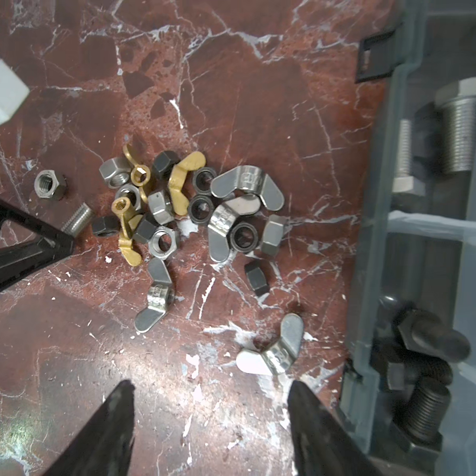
Seen from the camera, is the motion left or right when the hand shifts sideways from where the silver nut at column 49, row 184 is to where the dark bolt at column 420, row 419 is?
Right
Would a block dropped immediately to the image-left of the silver nut at column 49, row 184 crowd the space between the silver nut at column 49, row 184 and the dark bolt at column 420, row 419?
No
In a top-to-bottom list of what's in the photo, would the silver nut at column 49, row 184 be placed ahead of the dark bolt at column 420, row 419?
Yes
